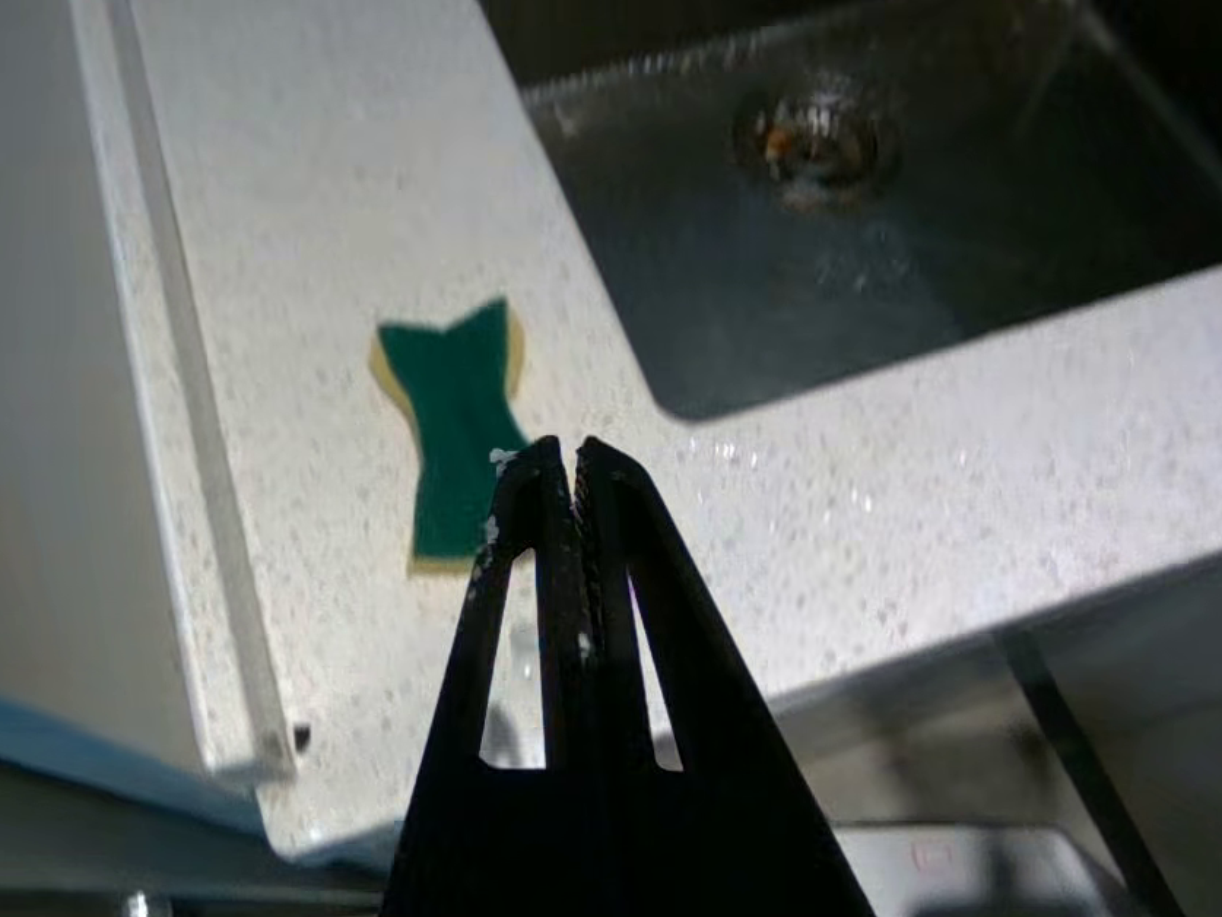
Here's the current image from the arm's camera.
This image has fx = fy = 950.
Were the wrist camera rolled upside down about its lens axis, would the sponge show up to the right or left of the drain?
right

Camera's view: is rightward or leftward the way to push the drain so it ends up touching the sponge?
leftward

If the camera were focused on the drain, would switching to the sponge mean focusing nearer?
yes

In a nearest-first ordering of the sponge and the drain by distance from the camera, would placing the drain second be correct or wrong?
correct

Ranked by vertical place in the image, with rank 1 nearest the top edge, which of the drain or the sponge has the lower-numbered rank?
the drain

